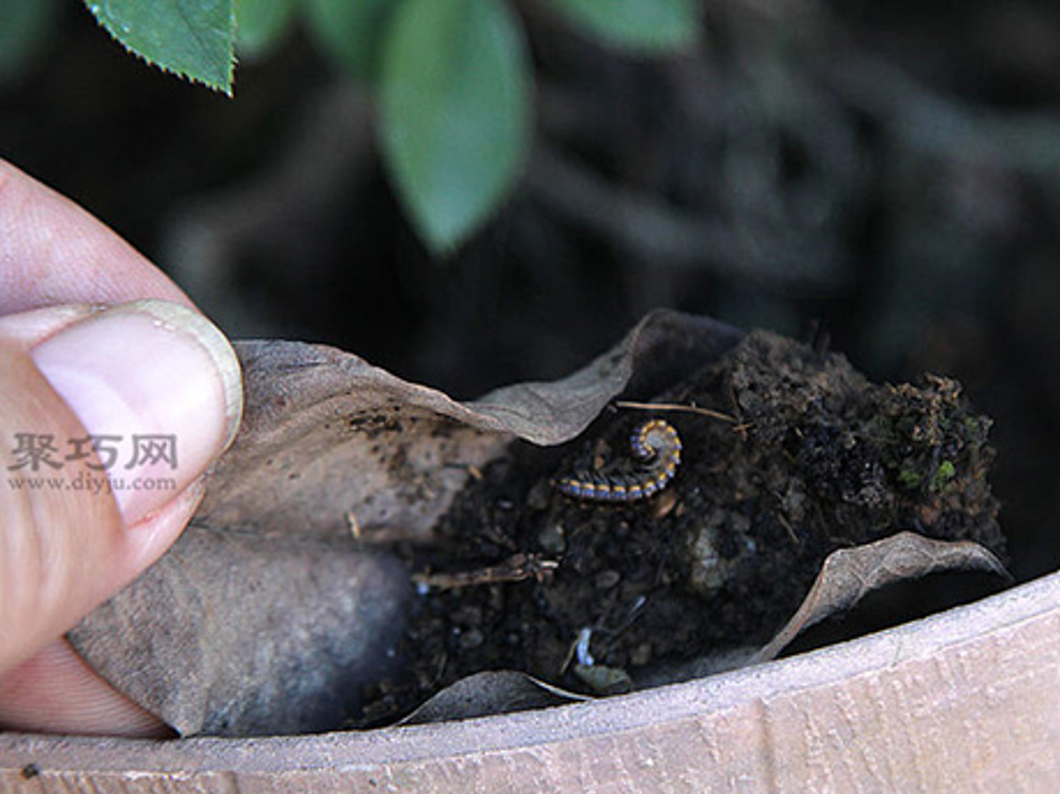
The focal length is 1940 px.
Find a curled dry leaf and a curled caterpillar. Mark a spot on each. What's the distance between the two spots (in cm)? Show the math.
Curled dry leaf: at (391, 492), depth ≈ 13.6 cm
Curled caterpillar: at (638, 481), depth ≈ 13.2 cm
Difference across the image ≈ 1.7 cm
Depth difference = 13.6 - 13.2 = 0.4 cm
Distance = √(difference across the image² + depth difference²) = √(1.7² + 0.4²) = 1.7 cm
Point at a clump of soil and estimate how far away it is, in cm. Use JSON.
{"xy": [696, 532], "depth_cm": 13.3}
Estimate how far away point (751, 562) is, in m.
0.132
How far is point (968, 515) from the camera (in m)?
0.130
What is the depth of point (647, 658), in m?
0.131
